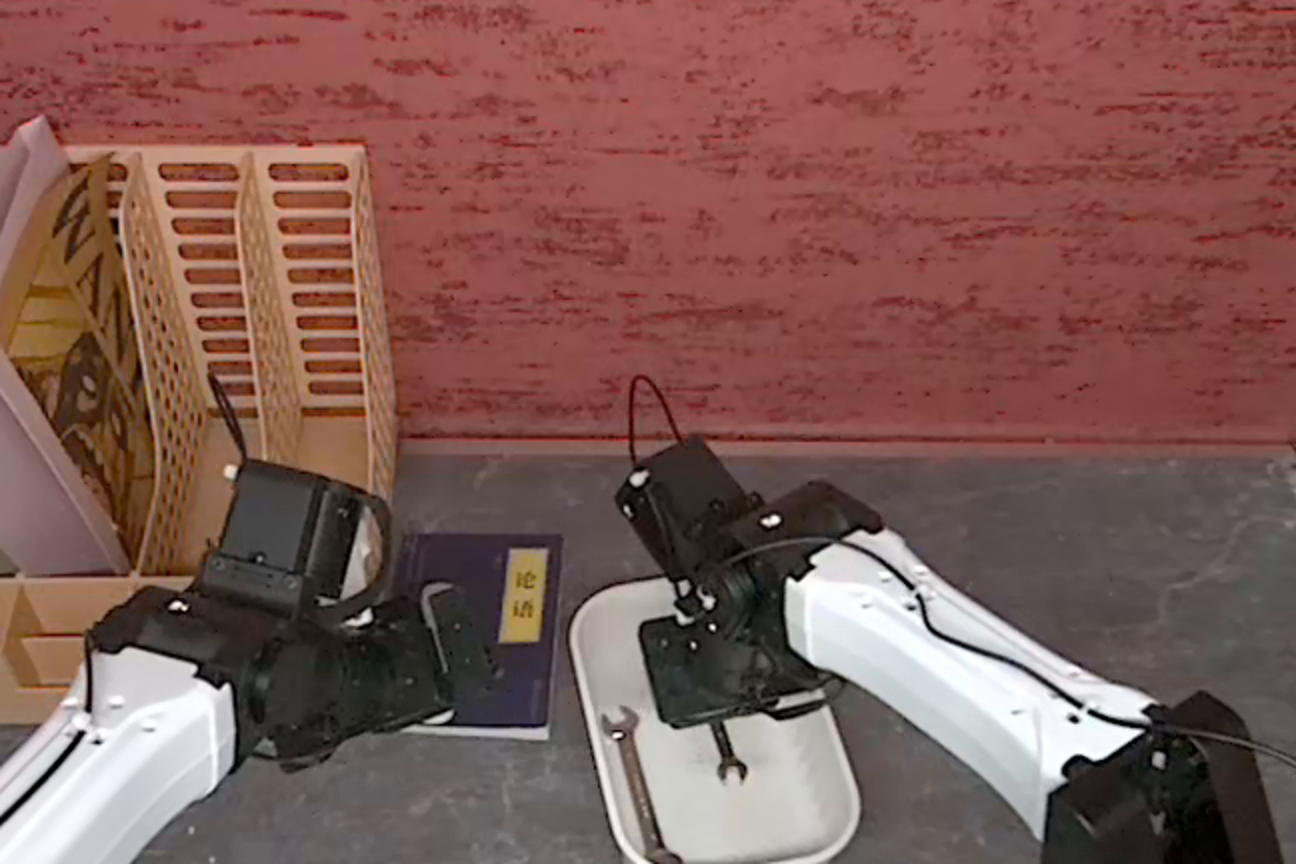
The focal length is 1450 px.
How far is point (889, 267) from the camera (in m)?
1.128
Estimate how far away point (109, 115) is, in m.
1.022
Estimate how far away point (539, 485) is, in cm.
121.4
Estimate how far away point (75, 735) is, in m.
0.559
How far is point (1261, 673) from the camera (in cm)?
109.4
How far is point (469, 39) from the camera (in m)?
0.974
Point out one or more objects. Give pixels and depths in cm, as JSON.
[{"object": "yellow patterned book", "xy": [77, 335], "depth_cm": 101.8}]
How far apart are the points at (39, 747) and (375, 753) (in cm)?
49.4
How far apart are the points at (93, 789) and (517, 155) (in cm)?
65.6
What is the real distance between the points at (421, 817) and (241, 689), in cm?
40.8
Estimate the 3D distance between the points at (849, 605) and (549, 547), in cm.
49.5
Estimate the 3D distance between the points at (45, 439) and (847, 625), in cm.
54.9
